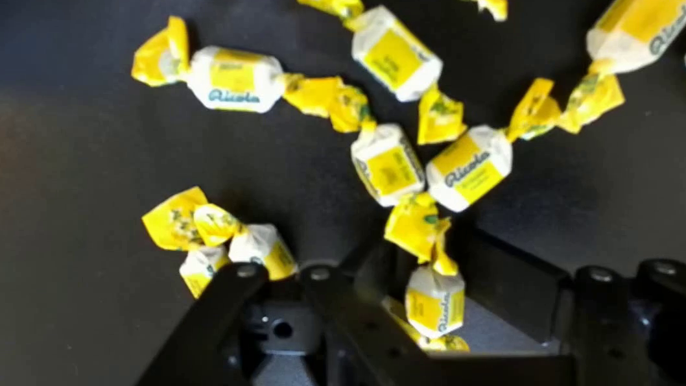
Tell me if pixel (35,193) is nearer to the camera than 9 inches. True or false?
True.
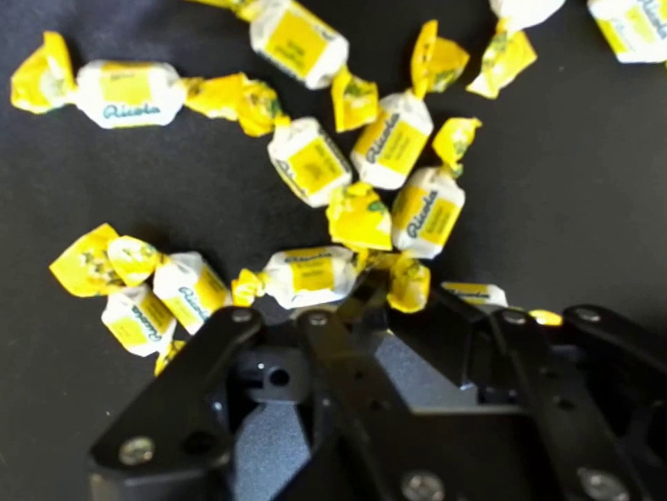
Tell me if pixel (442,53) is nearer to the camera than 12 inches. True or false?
True.
